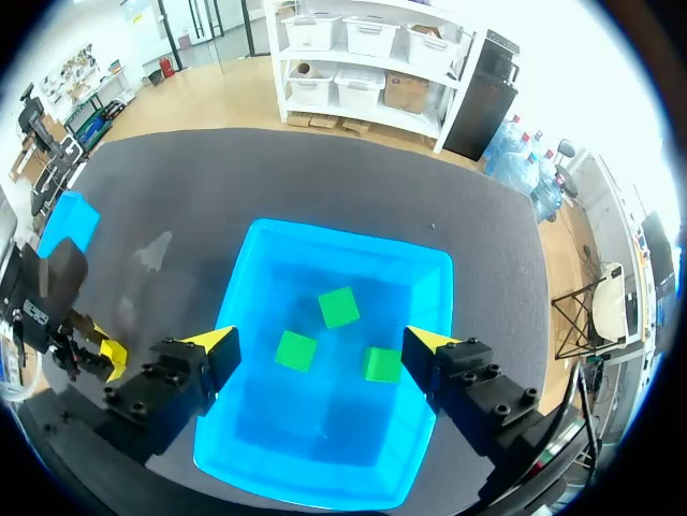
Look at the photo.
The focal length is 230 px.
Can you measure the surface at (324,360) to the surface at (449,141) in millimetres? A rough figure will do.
1550 millimeters

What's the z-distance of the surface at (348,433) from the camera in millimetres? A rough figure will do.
165 millimeters

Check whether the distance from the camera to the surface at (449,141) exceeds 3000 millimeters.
No

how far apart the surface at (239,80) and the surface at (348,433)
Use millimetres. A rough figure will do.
2727 millimeters

